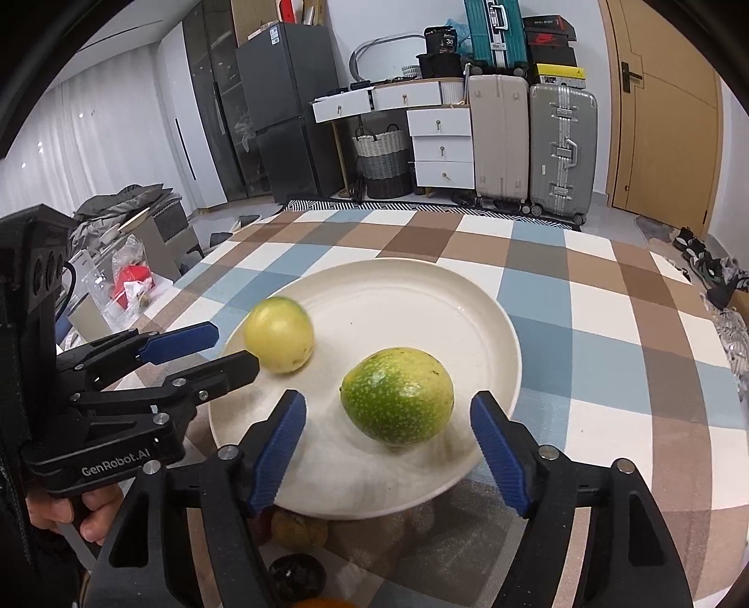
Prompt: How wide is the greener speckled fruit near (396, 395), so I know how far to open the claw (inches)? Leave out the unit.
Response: 1.9

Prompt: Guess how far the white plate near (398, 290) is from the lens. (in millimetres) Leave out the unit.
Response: 229

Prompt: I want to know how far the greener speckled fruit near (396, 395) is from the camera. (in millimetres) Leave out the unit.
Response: 117

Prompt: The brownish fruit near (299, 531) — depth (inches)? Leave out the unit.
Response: 3.8

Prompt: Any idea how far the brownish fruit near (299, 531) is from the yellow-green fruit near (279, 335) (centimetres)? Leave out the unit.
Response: 11.6

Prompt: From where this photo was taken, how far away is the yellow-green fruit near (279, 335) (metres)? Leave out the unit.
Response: 0.172

